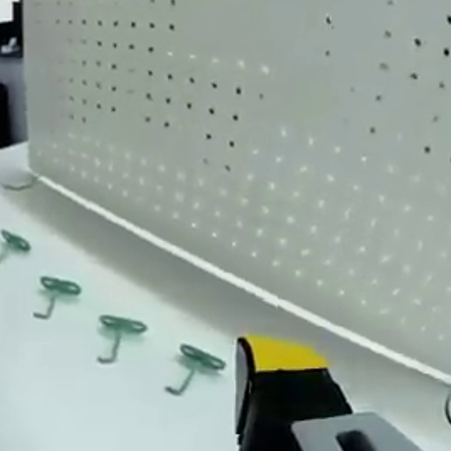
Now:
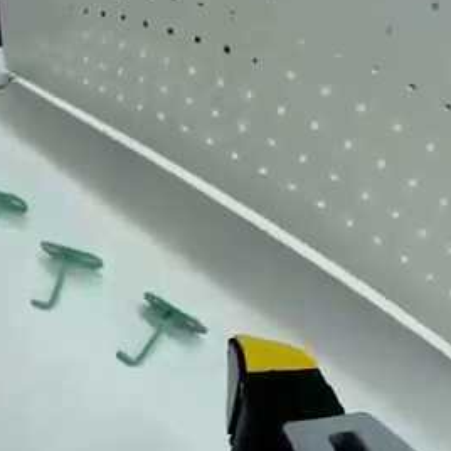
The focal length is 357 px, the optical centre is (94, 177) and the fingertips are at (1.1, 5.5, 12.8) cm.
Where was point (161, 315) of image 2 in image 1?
[193, 360]
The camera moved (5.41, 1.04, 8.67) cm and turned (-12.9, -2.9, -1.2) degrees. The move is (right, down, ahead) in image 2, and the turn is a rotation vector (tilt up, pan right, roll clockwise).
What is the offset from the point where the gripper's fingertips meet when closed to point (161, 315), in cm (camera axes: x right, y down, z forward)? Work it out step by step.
Match in image 1: (193, 360)
Lens distortion: too large to triangulate
Depth ≈ 20.7 cm
Right of the camera ≈ 4.1 cm
Down from the camera ≈ 8.6 cm
From the fingertips = (right, down, depth) - fingertips = (4.1, 8.6, 20.7) - (1.1, 5.5, 12.8) = (3.0, 3.1, 7.9) cm
Between the fingers? no
